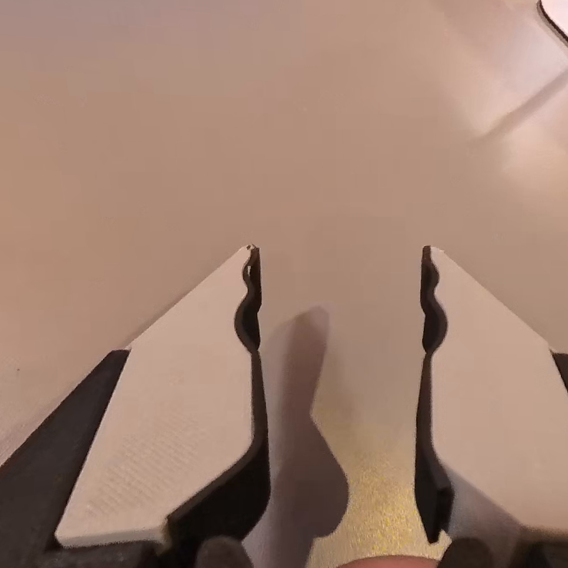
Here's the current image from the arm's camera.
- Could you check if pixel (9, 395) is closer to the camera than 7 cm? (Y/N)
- N.
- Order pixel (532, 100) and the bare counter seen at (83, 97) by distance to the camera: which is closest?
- The bare counter seen at (83, 97).
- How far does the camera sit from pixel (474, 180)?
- 24.5 cm.
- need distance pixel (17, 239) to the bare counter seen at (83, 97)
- 7.4 cm.
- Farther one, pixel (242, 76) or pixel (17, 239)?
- Pixel (242, 76).
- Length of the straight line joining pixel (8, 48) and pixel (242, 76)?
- 9.9 cm.
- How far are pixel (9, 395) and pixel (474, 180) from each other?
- 22.5 cm.
